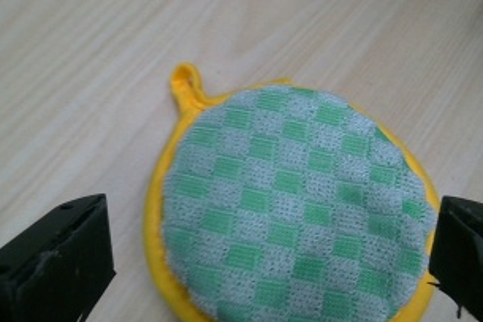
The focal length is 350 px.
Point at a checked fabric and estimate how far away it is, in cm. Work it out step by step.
Location: (298, 214)
Endpoints: (186, 131), (397, 308)
Size in pixels = √((397 − 186)² + (308 − 131)²) = 275 px
Physical size ≈ 10.5 cm
Distance from the camera = focal length × physical size / size in pixels = 350 × 10.5 / 275 = 13.4 cm
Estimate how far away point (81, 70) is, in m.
0.175
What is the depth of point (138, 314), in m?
0.143
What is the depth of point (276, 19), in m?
0.192
